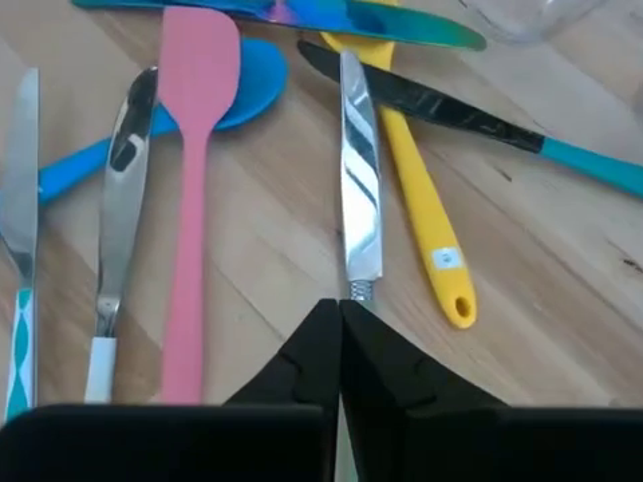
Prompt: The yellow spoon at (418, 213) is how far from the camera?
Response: 21.0 centimeters

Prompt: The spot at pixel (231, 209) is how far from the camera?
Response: 21.4 centimeters

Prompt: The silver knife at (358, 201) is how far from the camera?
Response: 20.4 centimeters

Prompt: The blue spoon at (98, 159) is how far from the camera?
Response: 20.3 centimeters

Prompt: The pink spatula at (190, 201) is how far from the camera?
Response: 20.1 centimeters

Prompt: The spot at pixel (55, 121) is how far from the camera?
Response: 21.9 centimeters

